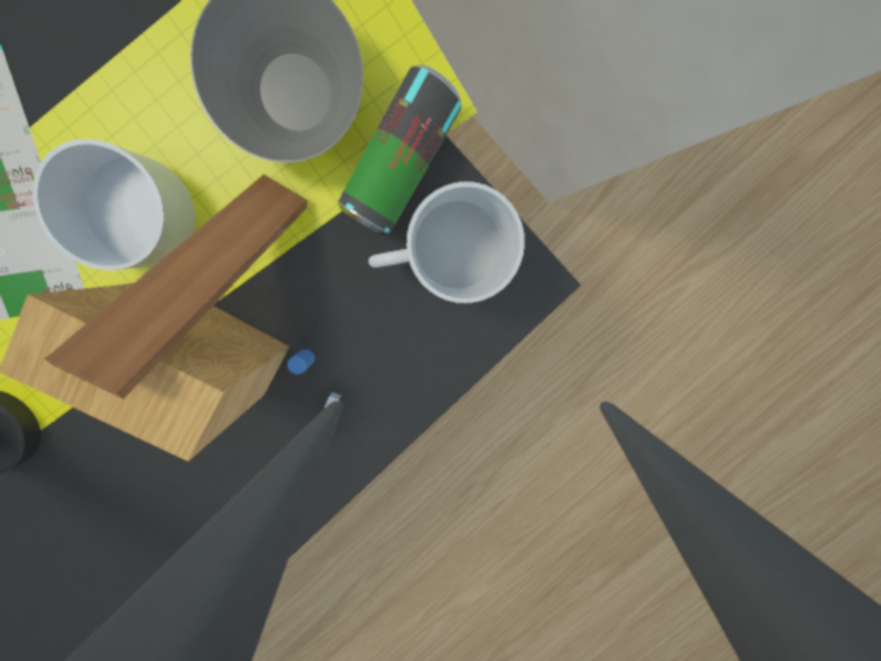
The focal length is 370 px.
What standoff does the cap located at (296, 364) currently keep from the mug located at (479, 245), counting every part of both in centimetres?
11.9
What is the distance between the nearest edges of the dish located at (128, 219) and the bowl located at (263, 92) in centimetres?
6.9
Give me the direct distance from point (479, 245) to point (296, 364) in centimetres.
21.6
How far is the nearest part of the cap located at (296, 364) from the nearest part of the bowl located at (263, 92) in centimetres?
17.5
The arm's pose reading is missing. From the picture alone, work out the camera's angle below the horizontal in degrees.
78
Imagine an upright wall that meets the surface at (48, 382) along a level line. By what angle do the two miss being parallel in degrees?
90
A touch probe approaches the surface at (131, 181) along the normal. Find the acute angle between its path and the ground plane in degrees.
90
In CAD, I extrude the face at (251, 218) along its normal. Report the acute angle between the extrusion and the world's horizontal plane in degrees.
46
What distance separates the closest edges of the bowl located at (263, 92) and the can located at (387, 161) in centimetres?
2.0
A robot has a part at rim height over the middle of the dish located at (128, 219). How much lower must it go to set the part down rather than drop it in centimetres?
4.3
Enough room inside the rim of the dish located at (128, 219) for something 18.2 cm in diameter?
No
